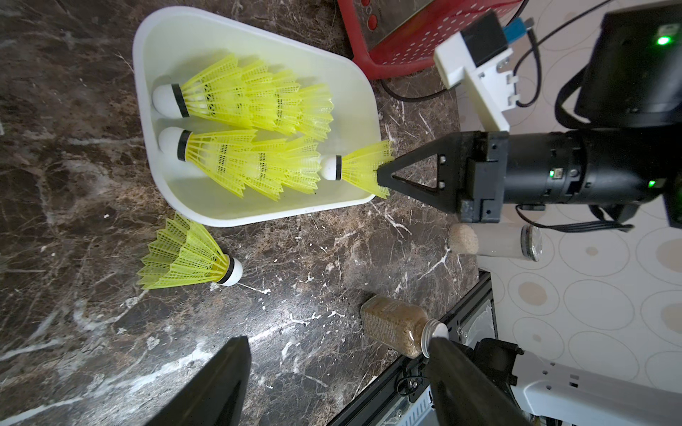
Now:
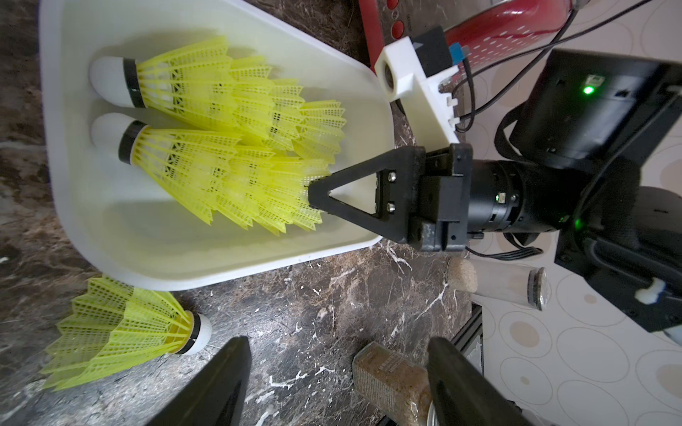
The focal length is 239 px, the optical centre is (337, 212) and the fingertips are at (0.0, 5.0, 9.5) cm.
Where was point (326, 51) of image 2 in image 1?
[311, 50]
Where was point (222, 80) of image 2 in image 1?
[238, 85]
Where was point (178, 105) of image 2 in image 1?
[211, 110]
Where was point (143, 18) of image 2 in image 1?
[182, 52]
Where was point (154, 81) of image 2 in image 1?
[193, 95]
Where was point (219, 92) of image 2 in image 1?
[237, 95]
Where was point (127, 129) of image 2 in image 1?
[180, 138]
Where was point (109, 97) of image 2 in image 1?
[166, 113]
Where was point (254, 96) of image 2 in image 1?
[262, 94]
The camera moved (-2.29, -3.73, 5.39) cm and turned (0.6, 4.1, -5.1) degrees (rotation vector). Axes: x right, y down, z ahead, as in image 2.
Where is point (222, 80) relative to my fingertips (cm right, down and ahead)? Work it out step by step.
Match in image 1: (238, 85)
Lens distortion: small, but non-square pixels can throw off triangulation
Estimated depth ≈ 16.0 cm
Right of the camera ≈ -7.7 cm
Down from the camera ≈ -8.3 cm
Offset = (right, down, depth) - fingertips = (-7.7, -8.3, 16.0) - (0.0, 5.0, 9.5) = (-7.7, -13.3, 6.5) cm
Between the fingers? no
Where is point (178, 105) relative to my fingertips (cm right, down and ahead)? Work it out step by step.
Match in image 1: (211, 110)
Lens distortion: small, but non-square pixels can throw off triangulation
Estimated depth ≈ 15.6 cm
Right of the camera ≈ -10.4 cm
Down from the camera ≈ -6.6 cm
Offset = (right, down, depth) - fingertips = (-10.4, -6.6, 15.6) - (0.0, 5.0, 9.5) = (-10.4, -11.6, 6.1) cm
Between the fingers? no
